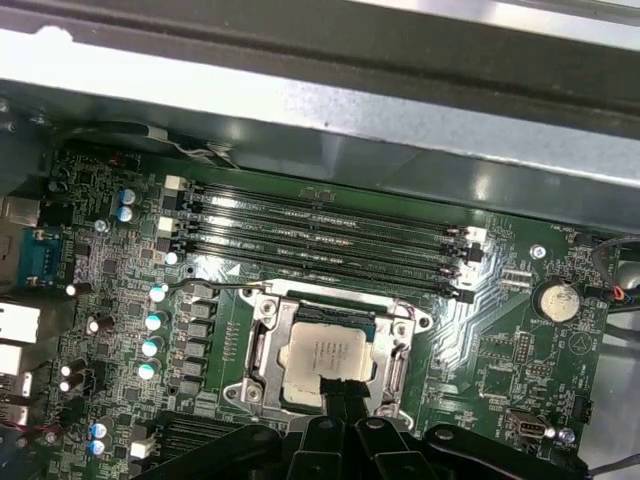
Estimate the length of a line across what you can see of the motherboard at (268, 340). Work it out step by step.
Real size: about 28.4 cm
Opposite edges: (75, 312), (590, 388)
Apparent size = sqrt((590 - 75)^2 + (388 - 312)^2) = 521 px
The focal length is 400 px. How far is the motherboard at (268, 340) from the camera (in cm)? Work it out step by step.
Depth = focal length * real size / apparent size = 400 * 28.4 / 521 = 21.8 cm
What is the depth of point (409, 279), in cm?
20.9
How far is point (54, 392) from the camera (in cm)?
21.6
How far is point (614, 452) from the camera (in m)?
0.229
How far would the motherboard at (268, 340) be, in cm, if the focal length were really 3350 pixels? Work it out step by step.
Depth = focal length * real size / apparent size = 3350 * 28.4 / 521 = 182.6 cm
